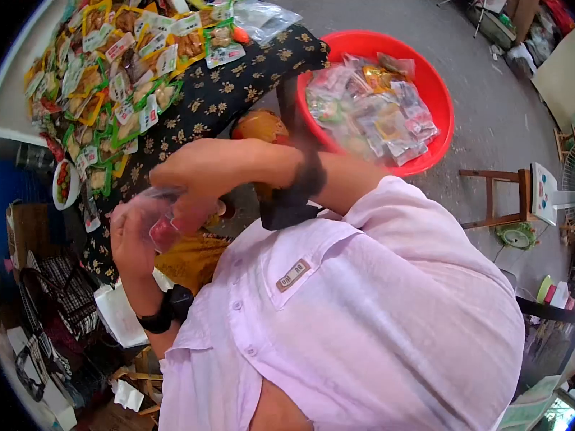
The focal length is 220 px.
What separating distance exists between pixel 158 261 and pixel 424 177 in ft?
3.356

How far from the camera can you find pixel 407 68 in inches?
27.12

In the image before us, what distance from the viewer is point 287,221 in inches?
10.14

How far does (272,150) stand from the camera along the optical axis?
0.207m

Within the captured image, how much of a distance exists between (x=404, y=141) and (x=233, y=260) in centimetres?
73.3

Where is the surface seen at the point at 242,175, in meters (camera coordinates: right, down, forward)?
(-0.043, -0.038, 0.202)

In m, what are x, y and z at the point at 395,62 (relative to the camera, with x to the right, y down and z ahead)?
(0.463, -0.678, 0.708)

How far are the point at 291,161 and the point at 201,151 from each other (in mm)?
91

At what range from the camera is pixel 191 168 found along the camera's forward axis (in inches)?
7.68

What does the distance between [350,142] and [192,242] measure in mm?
604

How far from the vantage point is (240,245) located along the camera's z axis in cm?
35.7

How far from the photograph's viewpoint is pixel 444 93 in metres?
0.629

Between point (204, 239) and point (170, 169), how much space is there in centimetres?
31.2

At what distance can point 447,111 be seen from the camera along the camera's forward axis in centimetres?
64.4

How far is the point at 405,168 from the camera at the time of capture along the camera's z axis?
708 millimetres

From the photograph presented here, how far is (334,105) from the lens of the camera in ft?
2.392

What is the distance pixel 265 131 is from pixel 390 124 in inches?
22.14

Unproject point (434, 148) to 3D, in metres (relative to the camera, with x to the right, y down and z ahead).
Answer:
(0.577, -0.269, 0.697)
